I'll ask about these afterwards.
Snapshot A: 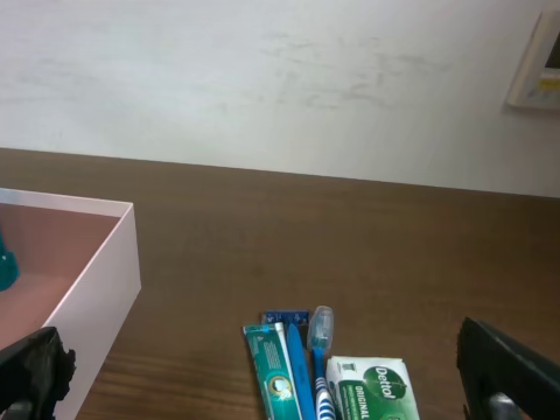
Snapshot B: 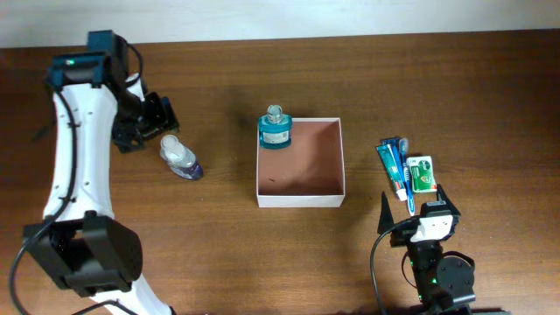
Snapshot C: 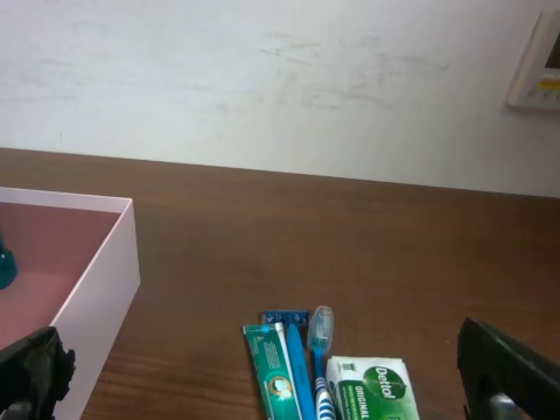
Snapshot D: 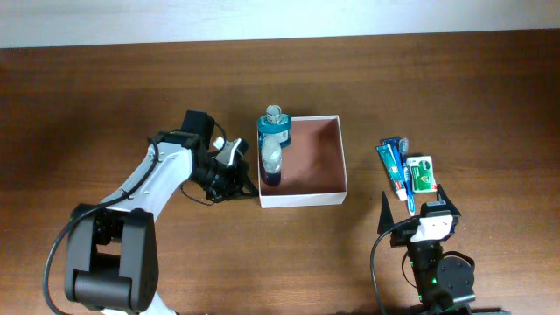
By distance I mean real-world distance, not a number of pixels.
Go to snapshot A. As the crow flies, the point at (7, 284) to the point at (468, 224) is 56 cm.
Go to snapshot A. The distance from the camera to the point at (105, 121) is 59 cm.
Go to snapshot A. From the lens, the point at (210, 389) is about 27 cm away.
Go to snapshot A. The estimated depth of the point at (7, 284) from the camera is 32 cm.
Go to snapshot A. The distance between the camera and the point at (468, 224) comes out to 55 cm.
